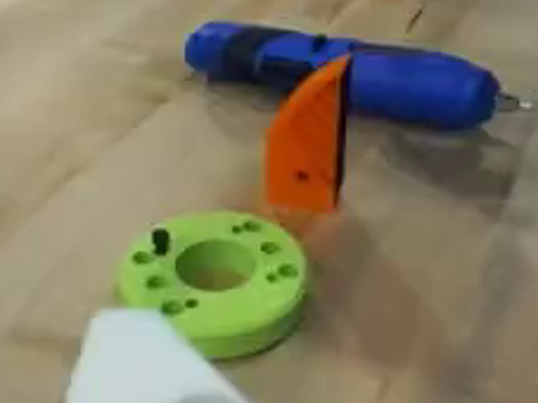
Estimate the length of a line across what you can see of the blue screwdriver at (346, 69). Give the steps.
Physical size ≈ 22.5 cm
Opposite edges: (192, 35), (521, 108)
Apparent size = √((521 − 192)² + (108 − 35)²) = 337 px
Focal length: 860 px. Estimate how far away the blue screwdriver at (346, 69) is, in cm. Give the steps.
Distance from the camera = focal length × physical size / apparent size = 860 × 22.5 / 337 = 57.4 cm
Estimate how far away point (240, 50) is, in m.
0.56
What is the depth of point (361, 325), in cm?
40.7
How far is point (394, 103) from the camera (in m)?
0.54
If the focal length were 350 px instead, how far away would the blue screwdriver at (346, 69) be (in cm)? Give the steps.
Distance from the camera = focal length × physical size / apparent size = 350 × 22.5 / 337 = 23.4 cm
